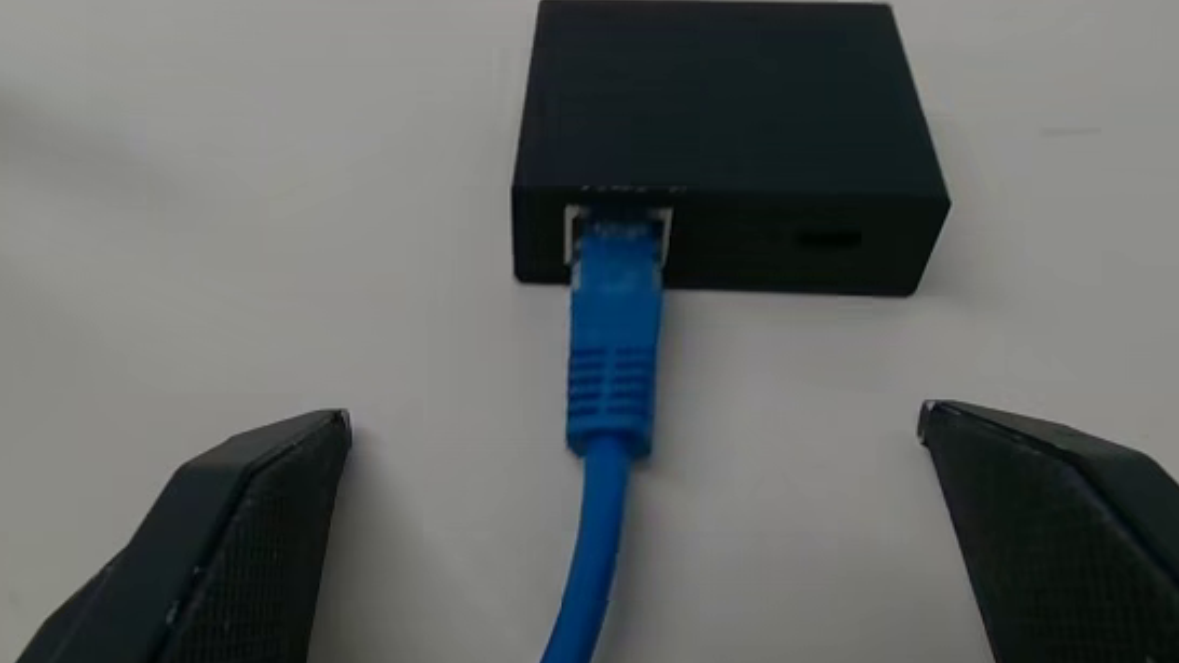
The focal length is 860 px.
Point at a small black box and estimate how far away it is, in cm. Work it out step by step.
Location: (765, 122)
Opposite edges: (521, 137), (933, 151)
Apparent size = √((933 − 521)² + (151 − 137)²) = 412 px
Actual size ≈ 5.7 cm
Depth = focal length × actual size / apparent size = 860 × 5.7 / 412 = 11.9 cm
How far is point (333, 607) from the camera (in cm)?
9.8
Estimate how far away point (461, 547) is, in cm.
10.2
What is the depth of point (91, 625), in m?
0.06
